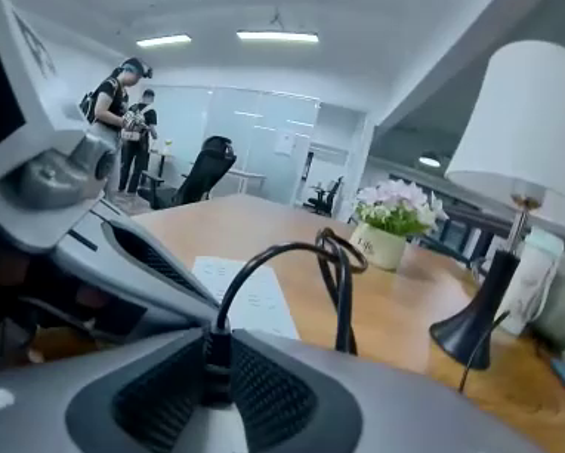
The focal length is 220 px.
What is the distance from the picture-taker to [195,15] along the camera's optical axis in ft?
9.399

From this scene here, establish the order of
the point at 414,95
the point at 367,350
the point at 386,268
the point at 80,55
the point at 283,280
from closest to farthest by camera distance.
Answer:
the point at 367,350 → the point at 283,280 → the point at 386,268 → the point at 414,95 → the point at 80,55

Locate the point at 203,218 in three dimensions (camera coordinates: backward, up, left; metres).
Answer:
(-0.479, 0.018, 0.176)

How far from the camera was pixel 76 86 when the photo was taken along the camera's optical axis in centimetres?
281.4

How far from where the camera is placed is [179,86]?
3922 millimetres

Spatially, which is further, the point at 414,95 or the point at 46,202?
the point at 414,95

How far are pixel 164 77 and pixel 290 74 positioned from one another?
9.156 feet

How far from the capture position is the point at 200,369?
0.094m

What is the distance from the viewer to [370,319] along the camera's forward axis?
0.274 metres

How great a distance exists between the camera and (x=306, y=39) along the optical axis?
2583 millimetres

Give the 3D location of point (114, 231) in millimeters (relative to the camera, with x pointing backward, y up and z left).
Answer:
(-102, -3, 92)

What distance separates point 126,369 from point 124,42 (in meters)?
5.863

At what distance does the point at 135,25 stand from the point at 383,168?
665.3cm

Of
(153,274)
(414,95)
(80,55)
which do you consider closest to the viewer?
(153,274)

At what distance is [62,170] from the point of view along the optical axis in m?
0.064

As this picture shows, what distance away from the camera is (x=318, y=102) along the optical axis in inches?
146.68

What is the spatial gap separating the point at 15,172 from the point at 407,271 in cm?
63.3

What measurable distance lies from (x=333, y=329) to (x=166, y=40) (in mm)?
4809

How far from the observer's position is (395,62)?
300.6cm

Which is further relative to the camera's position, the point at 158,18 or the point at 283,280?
the point at 158,18

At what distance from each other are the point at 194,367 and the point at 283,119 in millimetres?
4236

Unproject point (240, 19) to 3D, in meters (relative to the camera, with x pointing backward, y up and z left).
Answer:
(-2.955, 3.508, 0.491)

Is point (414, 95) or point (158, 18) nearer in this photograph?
point (414, 95)
